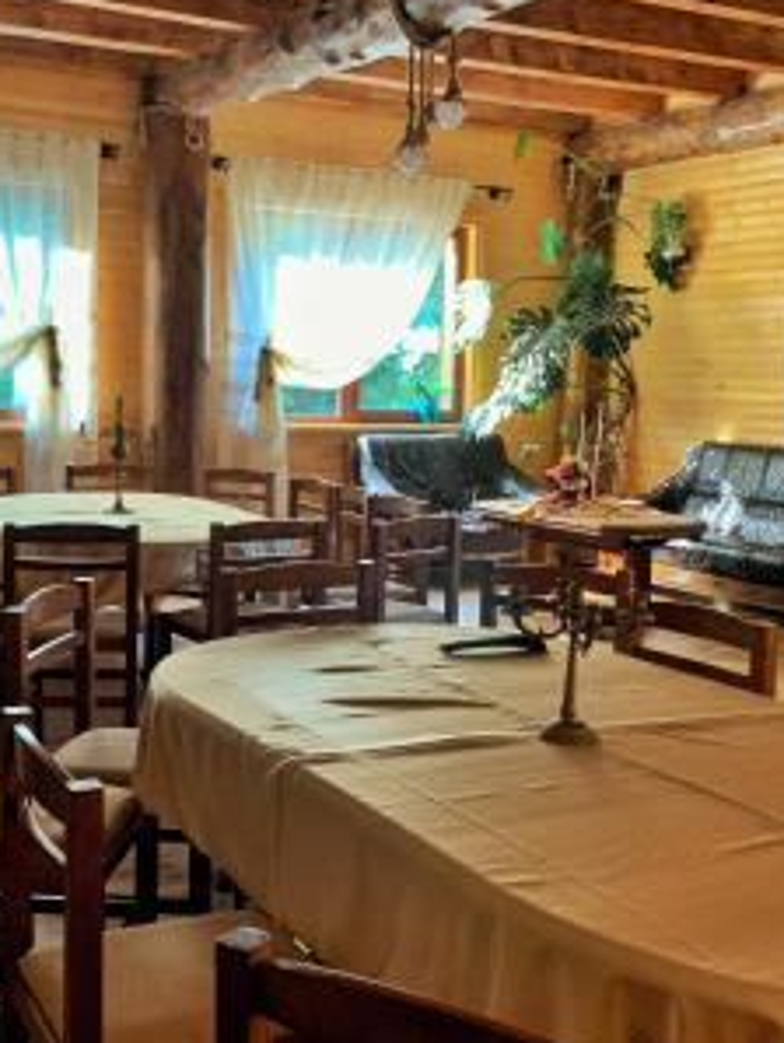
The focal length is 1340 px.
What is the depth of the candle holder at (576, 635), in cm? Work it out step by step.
Edge pixels: (558, 549), (588, 741)
Real size ≈ 31.4 cm
Size in pixels = sqrt((588 - 558)^2 + (741 - 549)^2) = 194 px
Distance from the camera = focal length * real size / size in pixels = 1340 * 31.4 / 194 = 216.9 cm
